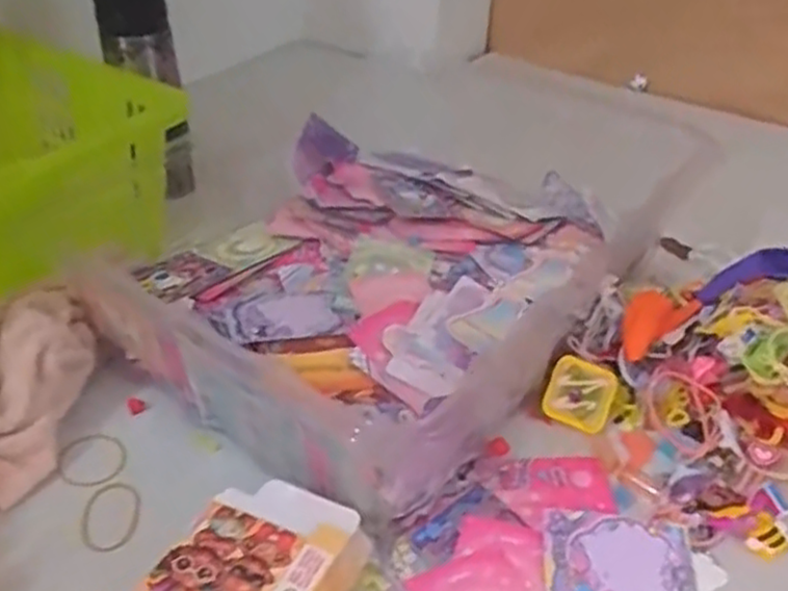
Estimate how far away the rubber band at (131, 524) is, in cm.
46.9
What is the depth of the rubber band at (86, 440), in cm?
50.5
